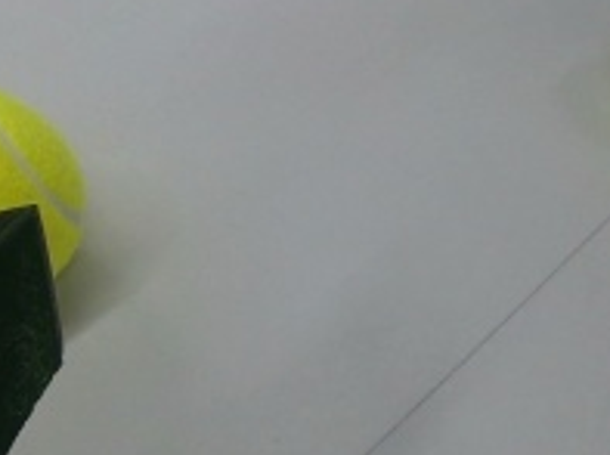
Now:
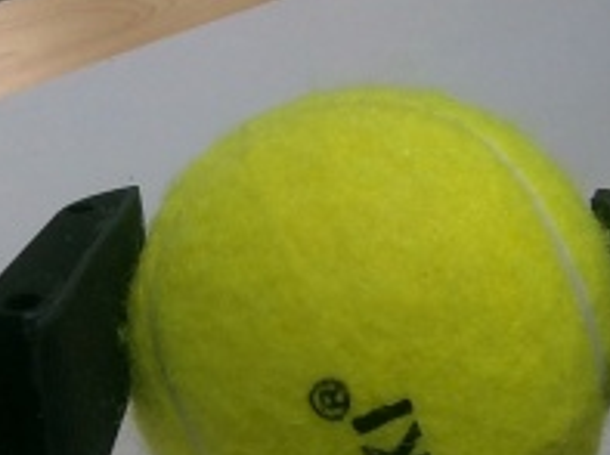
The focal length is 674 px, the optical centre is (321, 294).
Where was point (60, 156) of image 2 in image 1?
out of view
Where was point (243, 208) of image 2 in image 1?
moved
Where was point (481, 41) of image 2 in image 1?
out of view
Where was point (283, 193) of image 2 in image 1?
moved
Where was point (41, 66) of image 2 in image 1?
out of view
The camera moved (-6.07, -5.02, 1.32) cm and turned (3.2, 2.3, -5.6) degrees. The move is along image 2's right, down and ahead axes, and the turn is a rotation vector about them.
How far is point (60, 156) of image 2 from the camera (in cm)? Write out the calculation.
Match in image 1: out of view, so can't triangulate
Depth ≈ 27.2 cm
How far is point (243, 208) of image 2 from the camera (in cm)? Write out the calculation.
Match in image 1: it moved, so can't triangulate
Depth ≈ 8.1 cm
